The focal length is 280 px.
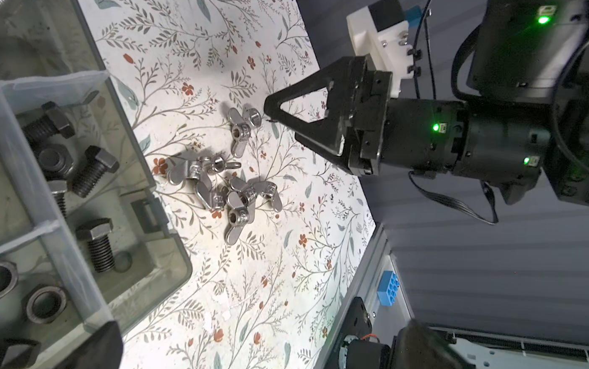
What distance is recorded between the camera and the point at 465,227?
612 millimetres

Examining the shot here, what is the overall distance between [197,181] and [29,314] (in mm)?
155

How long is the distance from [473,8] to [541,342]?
610 millimetres

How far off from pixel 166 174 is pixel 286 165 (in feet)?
0.646

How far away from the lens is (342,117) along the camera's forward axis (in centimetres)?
21.9

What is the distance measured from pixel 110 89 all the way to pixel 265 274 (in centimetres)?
25.2

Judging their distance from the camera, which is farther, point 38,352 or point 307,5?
point 307,5

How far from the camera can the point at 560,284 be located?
579 millimetres

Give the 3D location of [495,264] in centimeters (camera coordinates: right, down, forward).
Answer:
(39.2, 14.5, 61.7)

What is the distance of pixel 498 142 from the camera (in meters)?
0.223

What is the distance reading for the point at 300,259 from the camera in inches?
16.16

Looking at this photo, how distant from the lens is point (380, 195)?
66.3cm

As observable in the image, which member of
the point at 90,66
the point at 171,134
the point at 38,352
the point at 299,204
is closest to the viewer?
the point at 38,352

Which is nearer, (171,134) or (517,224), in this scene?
(171,134)

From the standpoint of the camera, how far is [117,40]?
236 mm

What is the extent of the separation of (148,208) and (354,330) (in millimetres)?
406

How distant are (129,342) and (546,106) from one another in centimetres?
33.7

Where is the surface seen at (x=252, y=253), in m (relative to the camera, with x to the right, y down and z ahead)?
(-0.052, 0.076, 0.336)

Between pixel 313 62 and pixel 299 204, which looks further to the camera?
pixel 313 62

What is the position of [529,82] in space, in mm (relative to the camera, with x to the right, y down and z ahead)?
(149, -62, 200)

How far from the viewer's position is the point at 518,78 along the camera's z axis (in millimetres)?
201

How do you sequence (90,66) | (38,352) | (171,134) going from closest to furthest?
1. (38,352)
2. (90,66)
3. (171,134)

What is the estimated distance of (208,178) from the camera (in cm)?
28.9
